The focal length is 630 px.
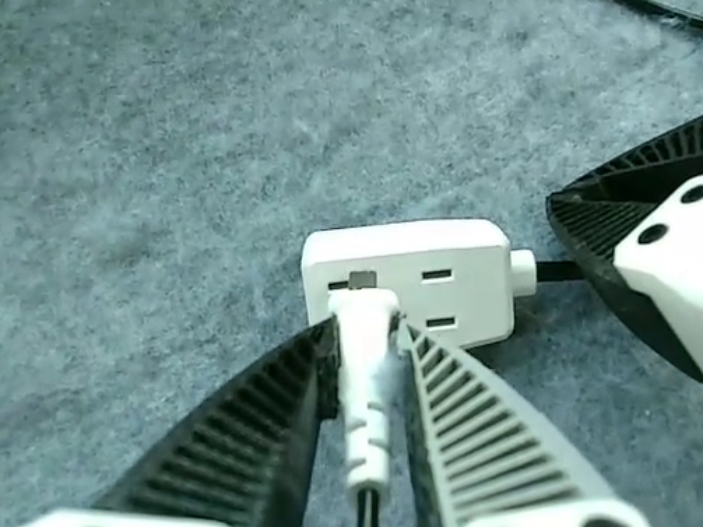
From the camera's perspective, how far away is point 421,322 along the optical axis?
0.485 ft

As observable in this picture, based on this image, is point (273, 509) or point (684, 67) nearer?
point (273, 509)

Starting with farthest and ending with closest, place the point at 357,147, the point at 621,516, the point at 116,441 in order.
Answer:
1. the point at 357,147
2. the point at 116,441
3. the point at 621,516

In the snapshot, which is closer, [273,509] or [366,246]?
[273,509]

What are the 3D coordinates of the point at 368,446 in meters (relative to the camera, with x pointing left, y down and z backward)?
(-0.003, 0.033, -0.115)

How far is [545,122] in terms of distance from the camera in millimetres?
182

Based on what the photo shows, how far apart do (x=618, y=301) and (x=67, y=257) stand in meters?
0.143

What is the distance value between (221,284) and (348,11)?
0.096 metres

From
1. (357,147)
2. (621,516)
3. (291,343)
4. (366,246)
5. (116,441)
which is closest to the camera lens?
(621,516)

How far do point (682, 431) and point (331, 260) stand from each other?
0.316 ft

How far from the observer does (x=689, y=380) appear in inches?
6.17

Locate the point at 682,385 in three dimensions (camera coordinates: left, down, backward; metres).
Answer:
(-0.083, 0.031, -0.156)

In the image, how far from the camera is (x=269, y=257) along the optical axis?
175 mm

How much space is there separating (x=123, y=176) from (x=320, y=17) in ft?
0.257

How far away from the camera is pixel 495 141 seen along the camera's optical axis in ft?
0.595

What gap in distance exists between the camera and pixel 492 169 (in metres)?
0.179

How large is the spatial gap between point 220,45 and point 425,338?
12.6 centimetres

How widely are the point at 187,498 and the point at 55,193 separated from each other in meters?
0.130

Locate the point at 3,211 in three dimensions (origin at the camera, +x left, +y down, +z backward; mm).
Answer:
(99, -15, -186)

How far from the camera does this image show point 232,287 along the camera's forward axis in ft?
0.568

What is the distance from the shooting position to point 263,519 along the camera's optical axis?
8.3 cm

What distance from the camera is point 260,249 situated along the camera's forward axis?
17.6cm

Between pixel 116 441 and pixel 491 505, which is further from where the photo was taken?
pixel 116 441
